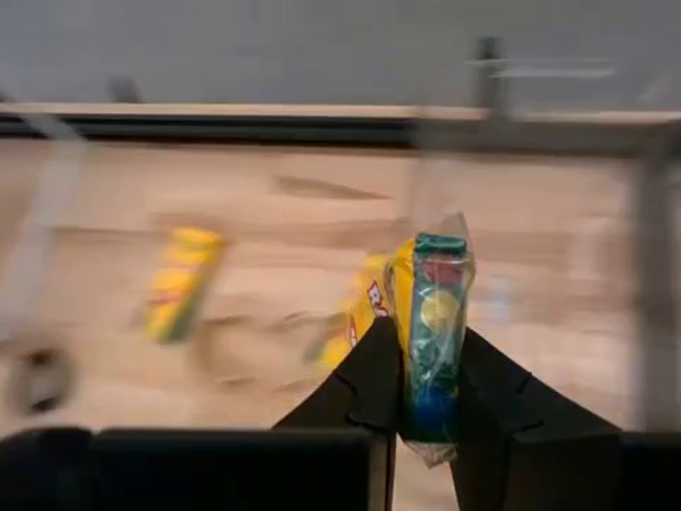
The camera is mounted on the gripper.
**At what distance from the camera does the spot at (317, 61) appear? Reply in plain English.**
The spot at (317, 61) lies at roughly 130.4 centimeters from the camera.

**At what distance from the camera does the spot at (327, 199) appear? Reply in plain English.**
The spot at (327, 199) lies at roughly 40.8 centimeters from the camera.

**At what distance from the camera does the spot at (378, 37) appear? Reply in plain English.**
The spot at (378, 37) lies at roughly 128.2 centimeters from the camera.

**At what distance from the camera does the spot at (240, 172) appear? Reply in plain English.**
The spot at (240, 172) lies at roughly 44.0 centimeters from the camera.

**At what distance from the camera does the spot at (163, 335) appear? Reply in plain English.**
The spot at (163, 335) lies at roughly 39.1 centimeters from the camera.

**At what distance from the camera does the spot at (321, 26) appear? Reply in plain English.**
The spot at (321, 26) lies at roughly 135.2 centimeters from the camera.

